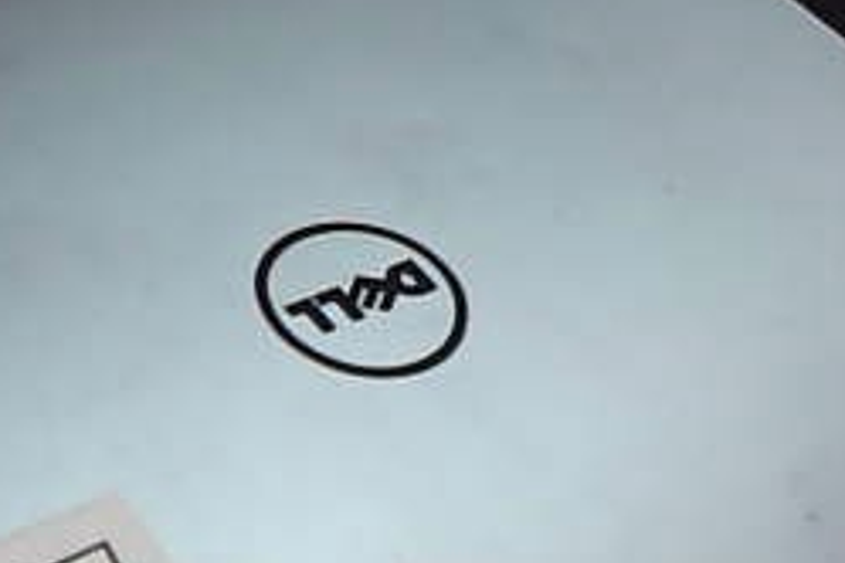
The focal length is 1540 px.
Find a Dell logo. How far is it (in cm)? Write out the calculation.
Pixel: (354, 296)
Edges: (259, 298), (463, 298)
Apparent size = 463 - 259 = 204 px
True size ≈ 3.9 cm
Distance from the camera = focal length · true size / apparent size = 1540 · 3.9 / 204 = 29.4 cm
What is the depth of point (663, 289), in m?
0.30
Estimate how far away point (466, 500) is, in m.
0.26
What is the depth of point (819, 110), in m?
0.35
